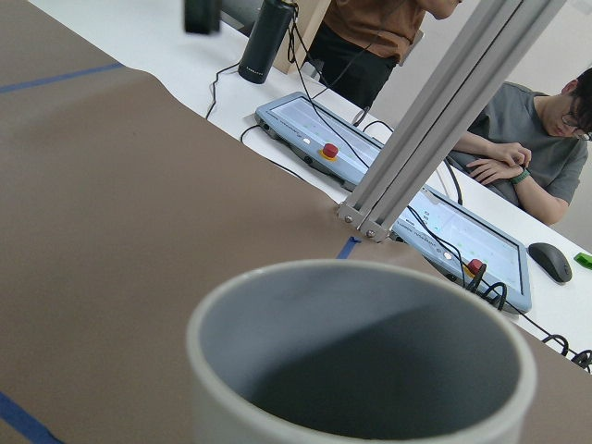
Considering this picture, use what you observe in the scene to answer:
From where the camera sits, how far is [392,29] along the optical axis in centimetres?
137.8

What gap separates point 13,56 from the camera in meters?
0.504

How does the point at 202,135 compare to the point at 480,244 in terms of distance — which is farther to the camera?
the point at 480,244

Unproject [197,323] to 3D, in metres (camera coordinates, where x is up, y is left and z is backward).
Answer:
(-0.027, 0.026, -0.113)

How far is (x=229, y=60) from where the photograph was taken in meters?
1.049

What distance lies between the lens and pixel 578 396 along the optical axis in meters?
0.489

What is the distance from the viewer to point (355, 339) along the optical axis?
15.1cm

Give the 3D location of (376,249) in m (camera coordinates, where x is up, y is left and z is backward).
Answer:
(-0.035, -0.098, -0.528)

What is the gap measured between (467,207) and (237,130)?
0.572m

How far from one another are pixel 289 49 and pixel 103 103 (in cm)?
65.6

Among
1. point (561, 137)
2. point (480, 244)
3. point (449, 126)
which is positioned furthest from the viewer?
point (561, 137)

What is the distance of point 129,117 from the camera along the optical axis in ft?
1.682

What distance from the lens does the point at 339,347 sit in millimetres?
153

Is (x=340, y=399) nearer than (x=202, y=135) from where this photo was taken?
Yes

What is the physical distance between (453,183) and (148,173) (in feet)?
2.695

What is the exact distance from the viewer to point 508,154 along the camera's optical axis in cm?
125.6

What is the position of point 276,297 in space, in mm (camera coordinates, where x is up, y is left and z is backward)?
(-25, 7, -142)

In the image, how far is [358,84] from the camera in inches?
56.67

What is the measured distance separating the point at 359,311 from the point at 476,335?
0.129ft

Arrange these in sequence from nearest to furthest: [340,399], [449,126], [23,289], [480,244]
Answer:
[340,399], [23,289], [449,126], [480,244]

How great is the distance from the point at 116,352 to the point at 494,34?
1.354ft

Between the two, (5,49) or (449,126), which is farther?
(5,49)

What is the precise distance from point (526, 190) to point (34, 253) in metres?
1.247
